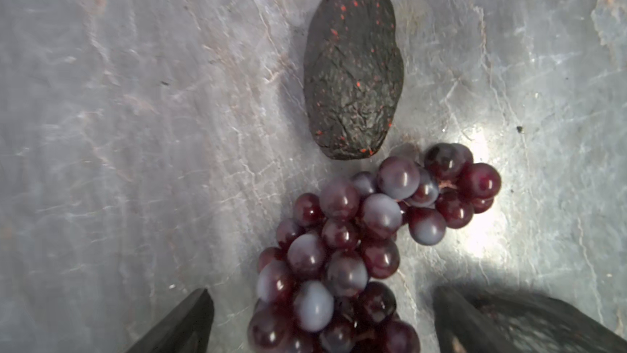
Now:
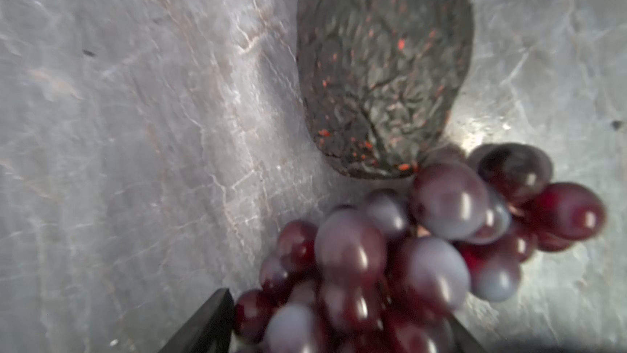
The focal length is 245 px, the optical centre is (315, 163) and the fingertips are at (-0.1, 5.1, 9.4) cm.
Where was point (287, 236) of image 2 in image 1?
[299, 203]
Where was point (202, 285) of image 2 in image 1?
[236, 243]
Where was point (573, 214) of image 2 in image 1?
[480, 182]
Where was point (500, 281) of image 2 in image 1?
[432, 230]
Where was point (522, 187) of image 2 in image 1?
[448, 169]
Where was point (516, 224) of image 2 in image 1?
[447, 194]
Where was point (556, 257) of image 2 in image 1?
[485, 222]
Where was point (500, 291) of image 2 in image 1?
[431, 236]
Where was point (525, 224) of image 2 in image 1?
[457, 195]
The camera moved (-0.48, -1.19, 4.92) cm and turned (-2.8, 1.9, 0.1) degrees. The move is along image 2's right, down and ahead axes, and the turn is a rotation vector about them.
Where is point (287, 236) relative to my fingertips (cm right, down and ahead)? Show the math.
In image 1: (299, 203)
Lens distortion: small
Without the rotation = (299, 203) rotated by (2.8, -1.9, -0.1) degrees = (291, 191)
Parallax in y = 191 - 236 = -45 px
Pixels from centre = 191 - 163 = 28 px
Depth = (focal length × move down - pixels from centre × move ahead) / parallax = (245 × (-1.19) - 28 × 4.92) / (-45) = (-291.55 - 137.76) / (-45) = -429.31 / (-45) = 9.5 cm
Right of the camera = (x - centre x) × depth / focal length = (287 - 315) × 9.5 / 245 = -1.1 cm
Down from the camera = (y - centre y) × depth / focal length = (236 - 163) × 9.5 / 245 = 2.8 cm
Offset = (right, down, depth) - fingertips = (-1.1, 2.8, 9.5) - (-0.1, 5.1, 9.4) = (-1.0, -2.3, 0.1) cm
Is that point where the fingertips would close? no
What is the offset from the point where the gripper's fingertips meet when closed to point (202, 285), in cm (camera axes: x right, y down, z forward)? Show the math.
In image 1: (236, 243)
Lens distortion: small
Without the rotation = (236, 243) rotated by (2.8, -1.9, -0.1) degrees = (228, 231)
Parallax in y = 231 - 285 = -54 px
Pixels from centre = 231 - 163 = 68 px
Depth = (focal length × move down - pixels from centre × move ahead) / parallax = (245 × (-1.19) - 68 × 4.92) / (-54) = (-291.55 - 334.56) / (-54) = -626.11 / (-54) = 11.6 cm
Right of the camera ≈ -5.4 cm
Down from the camera ≈ 5.4 cm
Offset = (right, down, depth) - fingertips = (-5.4, 5.4, 11.6) - (-0.1, 5.1, 9.4) = (-5.3, 0.3, 2.2) cm
Is that point where the fingertips would close? no
